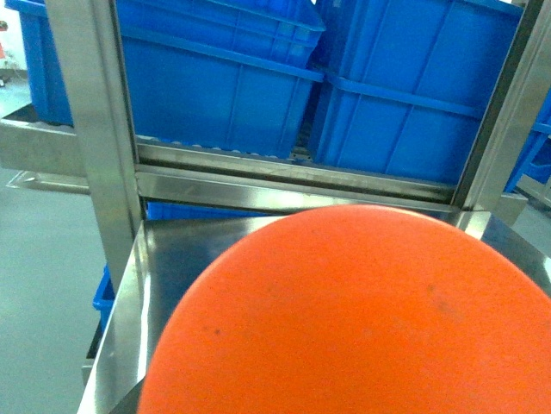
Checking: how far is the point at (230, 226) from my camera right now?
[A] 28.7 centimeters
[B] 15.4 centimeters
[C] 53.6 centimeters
C
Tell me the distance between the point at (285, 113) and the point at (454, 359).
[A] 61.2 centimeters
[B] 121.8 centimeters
A
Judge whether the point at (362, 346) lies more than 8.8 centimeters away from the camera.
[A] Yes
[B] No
B
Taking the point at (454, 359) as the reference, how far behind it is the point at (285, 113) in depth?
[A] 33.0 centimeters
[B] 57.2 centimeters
B
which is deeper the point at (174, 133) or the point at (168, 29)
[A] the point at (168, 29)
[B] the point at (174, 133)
B
